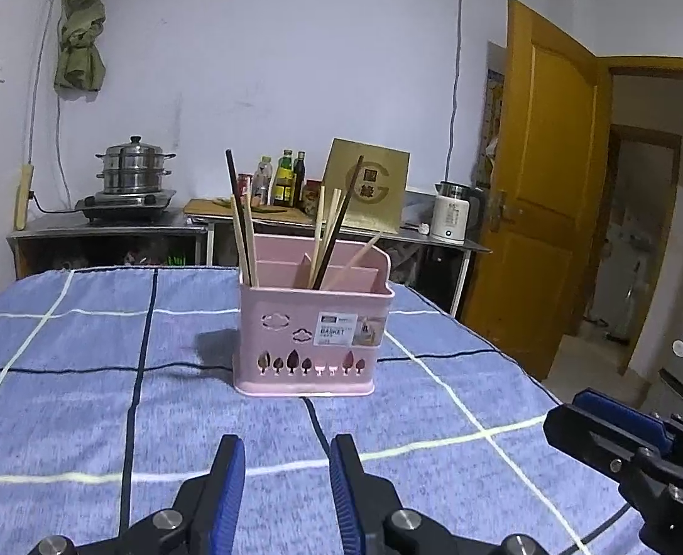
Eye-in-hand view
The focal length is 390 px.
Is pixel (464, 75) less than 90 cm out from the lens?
No
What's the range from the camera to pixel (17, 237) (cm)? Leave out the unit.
97.2
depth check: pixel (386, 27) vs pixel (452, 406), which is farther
pixel (386, 27)
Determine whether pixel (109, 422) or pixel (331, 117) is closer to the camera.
pixel (109, 422)
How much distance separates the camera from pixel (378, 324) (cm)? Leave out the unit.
37.1
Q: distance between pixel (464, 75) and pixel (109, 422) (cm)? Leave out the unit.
210.2
